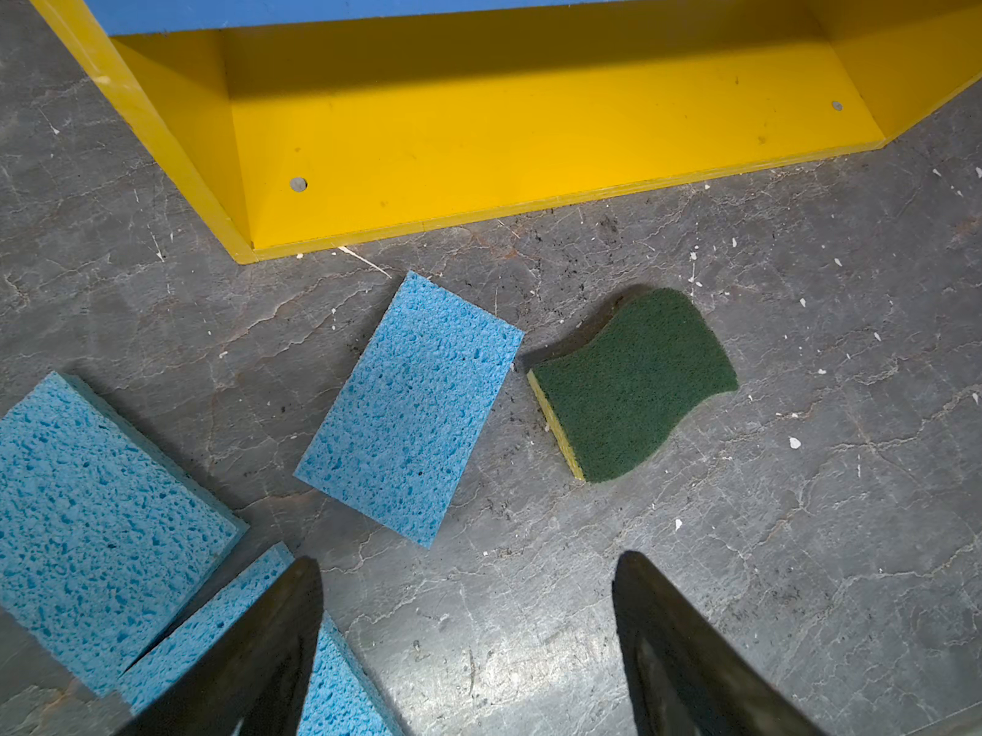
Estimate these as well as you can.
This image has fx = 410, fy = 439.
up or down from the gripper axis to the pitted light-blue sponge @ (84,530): down
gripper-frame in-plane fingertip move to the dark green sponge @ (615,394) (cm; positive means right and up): (8.1, -3.4)
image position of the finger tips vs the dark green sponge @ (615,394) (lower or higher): lower
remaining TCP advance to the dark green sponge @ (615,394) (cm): 13.1
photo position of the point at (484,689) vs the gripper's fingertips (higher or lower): lower
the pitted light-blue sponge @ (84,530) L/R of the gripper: left
